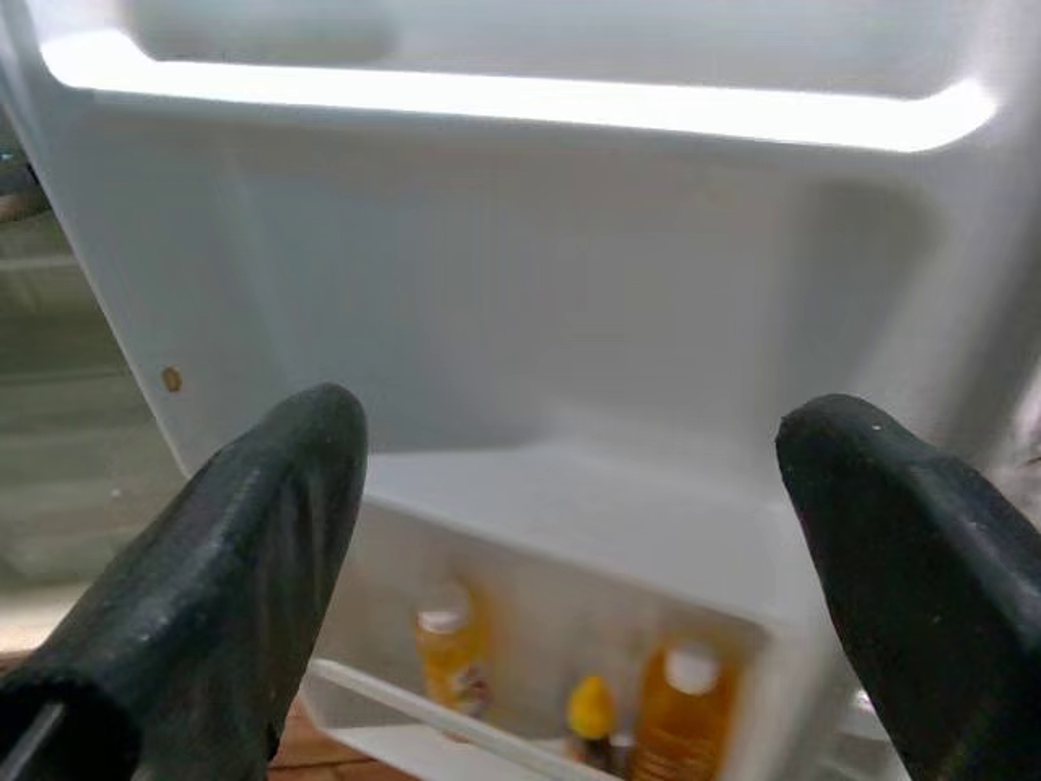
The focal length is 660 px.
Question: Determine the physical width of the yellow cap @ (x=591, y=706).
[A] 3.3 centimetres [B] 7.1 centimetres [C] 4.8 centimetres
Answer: [A]

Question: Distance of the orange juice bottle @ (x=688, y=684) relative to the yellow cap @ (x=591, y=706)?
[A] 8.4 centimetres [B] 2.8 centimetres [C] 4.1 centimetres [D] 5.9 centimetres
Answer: [A]

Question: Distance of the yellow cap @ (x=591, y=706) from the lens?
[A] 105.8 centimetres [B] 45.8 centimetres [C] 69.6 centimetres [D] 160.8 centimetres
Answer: [B]

